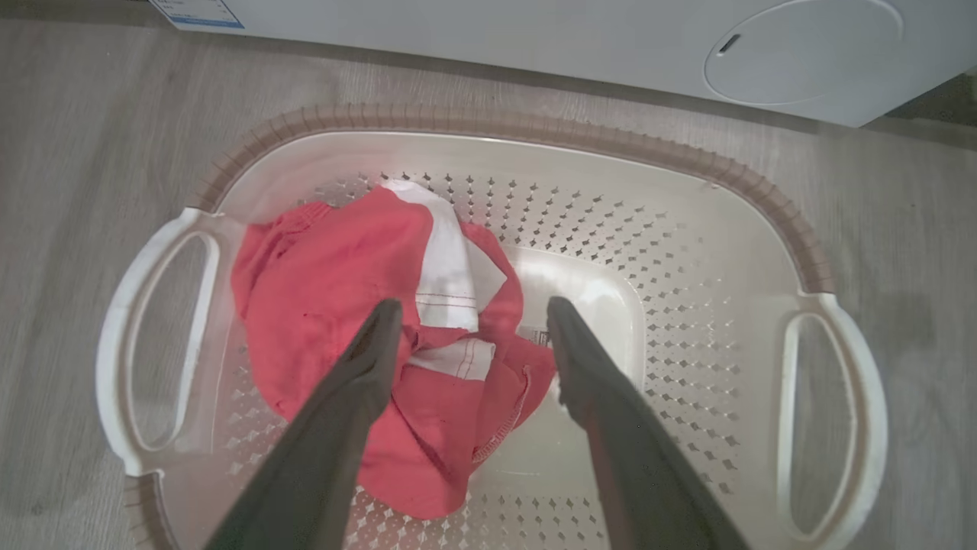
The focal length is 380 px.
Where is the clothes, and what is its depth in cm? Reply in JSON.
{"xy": [329, 305], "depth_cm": 19.6}
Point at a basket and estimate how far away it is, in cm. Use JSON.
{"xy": [687, 253], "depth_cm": 21.1}
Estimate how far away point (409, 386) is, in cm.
23.4
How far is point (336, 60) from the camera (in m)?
0.358
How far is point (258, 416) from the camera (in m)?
0.227
